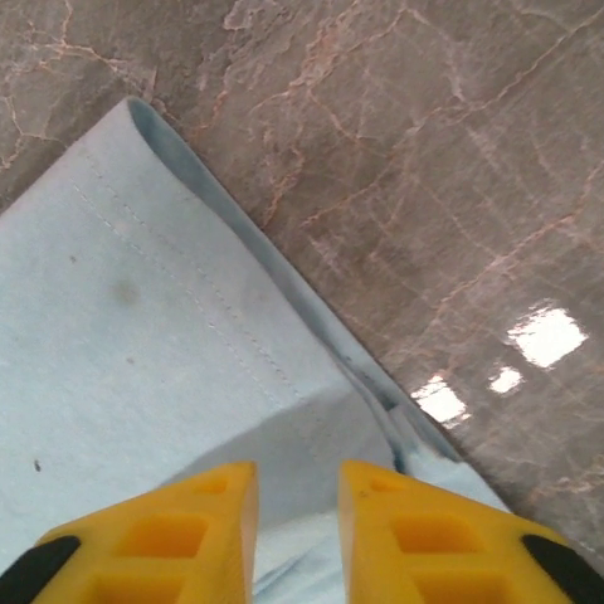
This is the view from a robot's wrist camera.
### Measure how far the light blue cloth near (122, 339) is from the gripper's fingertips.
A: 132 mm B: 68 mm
B

